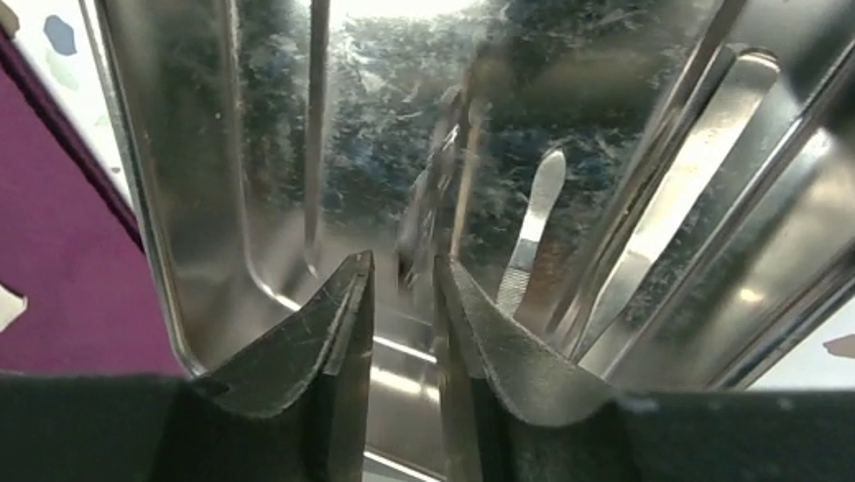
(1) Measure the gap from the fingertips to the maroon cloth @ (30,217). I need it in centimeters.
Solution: About 22 cm
